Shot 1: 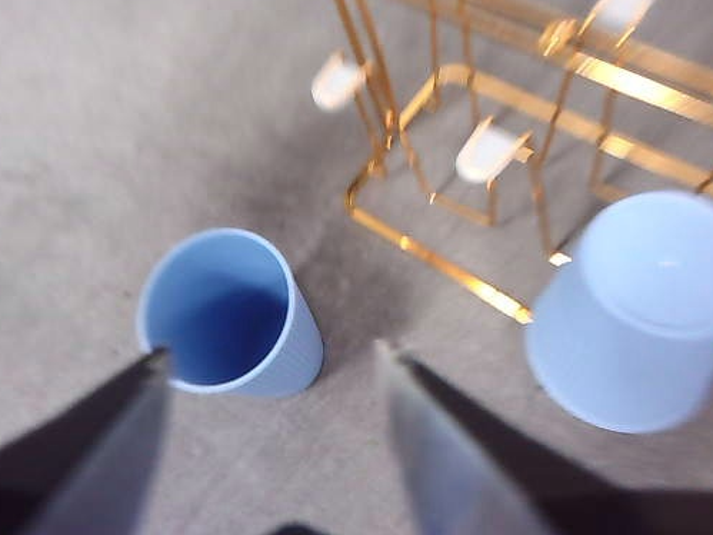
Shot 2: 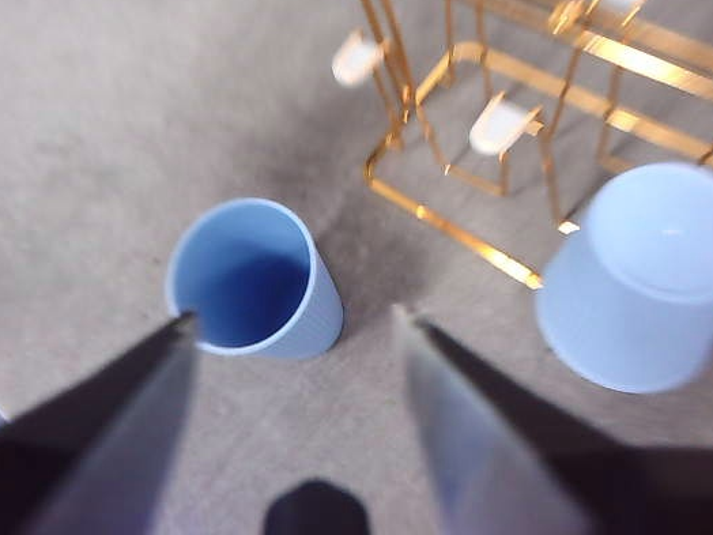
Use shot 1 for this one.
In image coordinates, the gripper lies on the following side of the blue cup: left.
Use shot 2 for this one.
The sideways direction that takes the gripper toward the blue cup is right.
